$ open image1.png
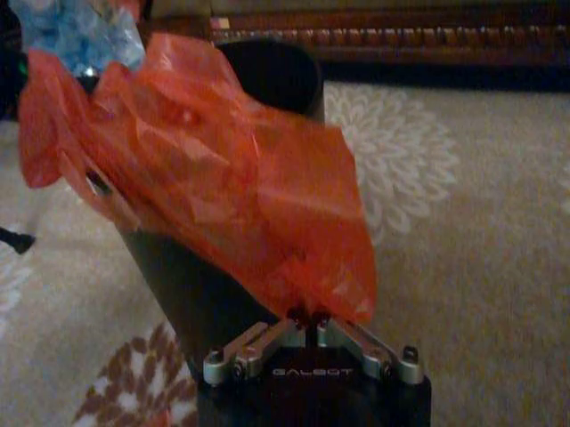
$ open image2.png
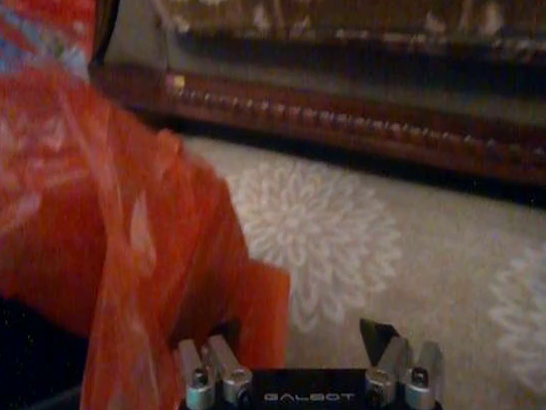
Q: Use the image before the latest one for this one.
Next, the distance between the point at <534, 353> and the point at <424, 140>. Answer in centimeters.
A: 37.0 cm
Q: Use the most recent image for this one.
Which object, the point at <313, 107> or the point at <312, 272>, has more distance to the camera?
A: The point at <313, 107>
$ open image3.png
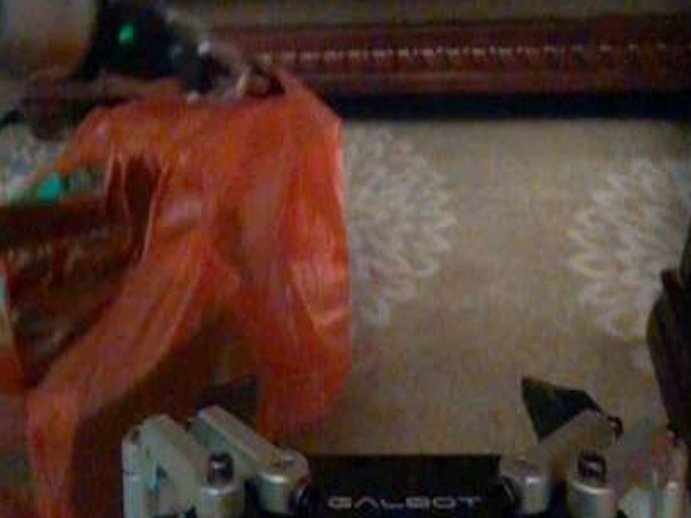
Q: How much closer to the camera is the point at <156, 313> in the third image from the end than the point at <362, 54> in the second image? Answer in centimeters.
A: 24.6 cm
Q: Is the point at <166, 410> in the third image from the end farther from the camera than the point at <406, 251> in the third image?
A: Nope
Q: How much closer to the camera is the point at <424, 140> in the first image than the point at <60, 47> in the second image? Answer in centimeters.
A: 41.2 cm
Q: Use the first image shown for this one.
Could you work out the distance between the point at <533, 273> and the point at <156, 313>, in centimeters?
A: 55.7 cm
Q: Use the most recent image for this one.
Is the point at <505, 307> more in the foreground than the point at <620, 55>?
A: Yep
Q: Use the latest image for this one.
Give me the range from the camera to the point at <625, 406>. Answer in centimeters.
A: 58.2 cm
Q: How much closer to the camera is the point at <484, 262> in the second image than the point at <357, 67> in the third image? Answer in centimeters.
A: 27.9 cm
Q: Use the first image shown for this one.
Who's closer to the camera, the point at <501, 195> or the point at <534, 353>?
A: The point at <534, 353>
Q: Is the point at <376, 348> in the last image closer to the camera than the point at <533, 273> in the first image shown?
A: Nope
